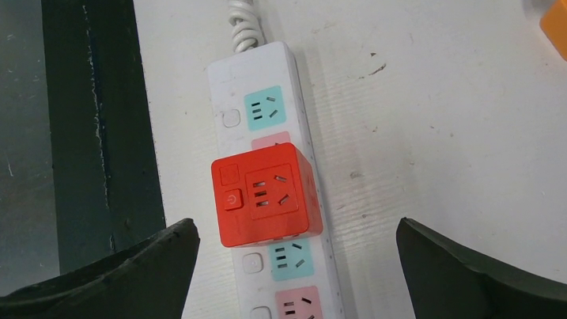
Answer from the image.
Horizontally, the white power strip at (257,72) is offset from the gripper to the left.
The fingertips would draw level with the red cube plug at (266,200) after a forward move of two inches.
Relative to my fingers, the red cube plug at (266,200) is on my left.
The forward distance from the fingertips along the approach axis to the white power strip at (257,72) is seven inches.
